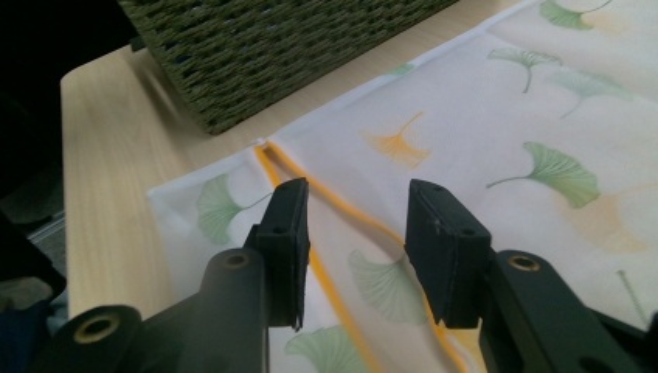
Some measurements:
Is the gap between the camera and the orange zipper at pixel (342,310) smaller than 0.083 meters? no
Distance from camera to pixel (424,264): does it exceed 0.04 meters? yes
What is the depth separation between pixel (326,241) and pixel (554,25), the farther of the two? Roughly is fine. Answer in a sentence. That's about 0.09 meters.
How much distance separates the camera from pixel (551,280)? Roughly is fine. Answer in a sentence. That's 0.06 meters.
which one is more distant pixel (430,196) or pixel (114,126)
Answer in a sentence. Pixel (114,126) is the more distant one.
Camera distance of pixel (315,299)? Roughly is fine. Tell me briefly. Somewhere near 0.18 meters.
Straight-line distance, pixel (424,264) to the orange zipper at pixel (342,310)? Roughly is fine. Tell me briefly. 0.10 meters
